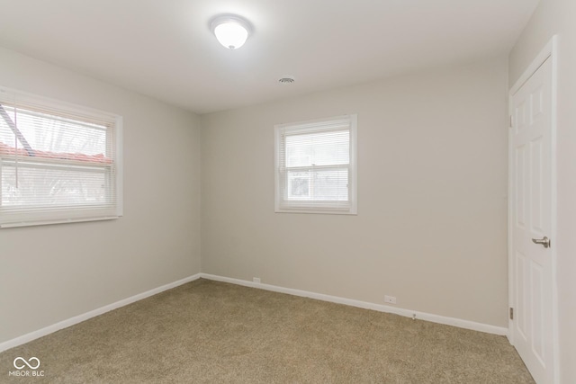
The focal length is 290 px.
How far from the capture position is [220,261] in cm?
427

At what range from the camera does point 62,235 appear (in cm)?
279

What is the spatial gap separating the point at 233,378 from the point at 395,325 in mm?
1625

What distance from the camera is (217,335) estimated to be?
2.61 meters

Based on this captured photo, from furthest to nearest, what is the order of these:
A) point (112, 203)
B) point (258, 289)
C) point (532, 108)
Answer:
point (258, 289) > point (112, 203) > point (532, 108)

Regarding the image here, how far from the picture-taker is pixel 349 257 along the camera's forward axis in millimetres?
3316

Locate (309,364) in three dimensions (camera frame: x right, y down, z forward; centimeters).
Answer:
(16, 131, 217)

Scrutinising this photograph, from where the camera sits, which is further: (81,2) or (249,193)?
(249,193)

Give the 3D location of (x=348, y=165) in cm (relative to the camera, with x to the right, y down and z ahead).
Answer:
(71, -30, 332)

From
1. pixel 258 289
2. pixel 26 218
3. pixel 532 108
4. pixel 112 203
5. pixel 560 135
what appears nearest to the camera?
pixel 560 135

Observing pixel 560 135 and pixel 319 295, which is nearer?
pixel 560 135

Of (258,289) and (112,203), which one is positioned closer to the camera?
(112,203)

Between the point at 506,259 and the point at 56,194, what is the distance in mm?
4264

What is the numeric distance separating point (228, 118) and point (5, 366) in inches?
133

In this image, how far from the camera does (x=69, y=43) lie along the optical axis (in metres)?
2.35

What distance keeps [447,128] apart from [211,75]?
8.02 feet

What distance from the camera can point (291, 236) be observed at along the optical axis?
3705 millimetres

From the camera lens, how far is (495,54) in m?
2.55

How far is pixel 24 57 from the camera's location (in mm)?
2533

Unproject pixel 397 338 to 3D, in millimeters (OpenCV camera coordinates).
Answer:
(970, 1302, 2531)

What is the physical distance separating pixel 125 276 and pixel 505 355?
3.82m

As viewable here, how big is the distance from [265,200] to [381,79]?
204 centimetres

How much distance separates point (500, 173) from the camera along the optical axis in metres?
2.58
